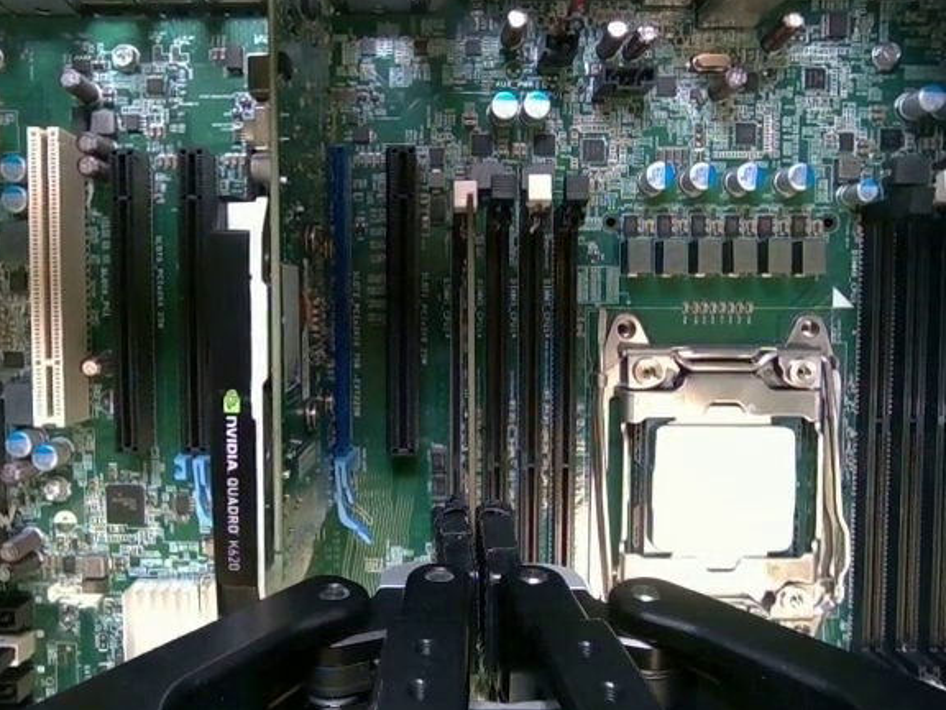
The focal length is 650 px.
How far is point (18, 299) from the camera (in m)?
0.20
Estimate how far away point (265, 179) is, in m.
0.14
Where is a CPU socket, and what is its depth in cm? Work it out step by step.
Position in the image: (718, 485)
Endpoints: (597, 448), (842, 478)
Size in the image = sqrt((842 - 597)^2 + (478 - 448)^2) = 247 px
True size ≈ 7.5 cm
Depth = focal length * true size / size in the image = 650 * 7.5 / 247 = 19.7 cm
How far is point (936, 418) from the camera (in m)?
0.20
